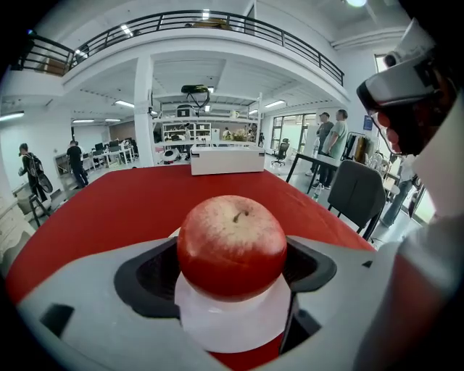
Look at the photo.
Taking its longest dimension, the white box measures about 0.241 m.
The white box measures 0.084 m across.
